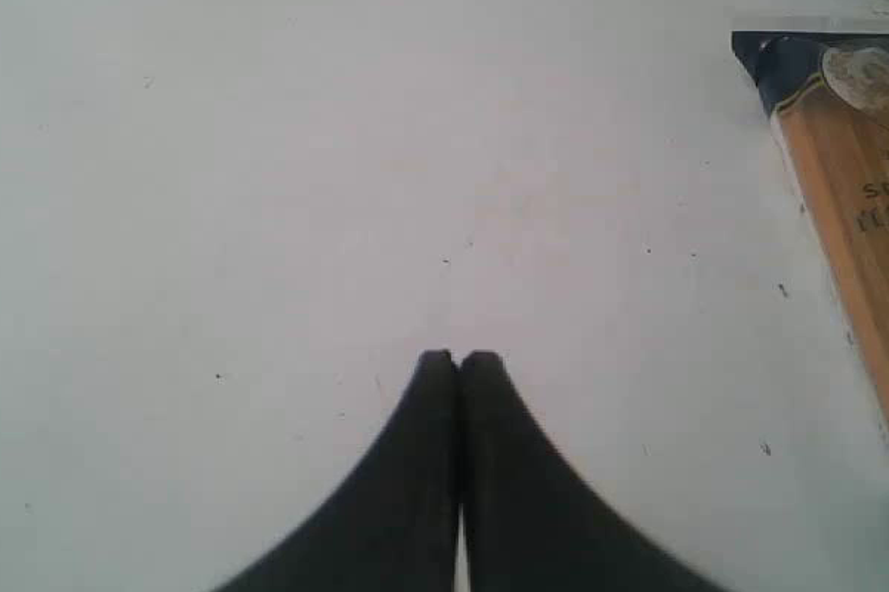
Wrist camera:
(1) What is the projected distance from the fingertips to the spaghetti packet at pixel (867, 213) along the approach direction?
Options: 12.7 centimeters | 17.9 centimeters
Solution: 17.9 centimeters
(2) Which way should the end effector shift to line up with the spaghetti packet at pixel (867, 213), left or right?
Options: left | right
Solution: right
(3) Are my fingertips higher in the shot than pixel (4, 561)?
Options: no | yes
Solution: yes
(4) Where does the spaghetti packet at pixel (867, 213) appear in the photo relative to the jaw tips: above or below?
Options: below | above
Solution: above
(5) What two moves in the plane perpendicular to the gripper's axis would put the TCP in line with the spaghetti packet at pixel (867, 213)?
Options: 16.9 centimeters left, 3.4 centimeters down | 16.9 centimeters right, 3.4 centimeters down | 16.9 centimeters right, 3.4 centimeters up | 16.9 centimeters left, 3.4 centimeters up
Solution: 16.9 centimeters right, 3.4 centimeters down
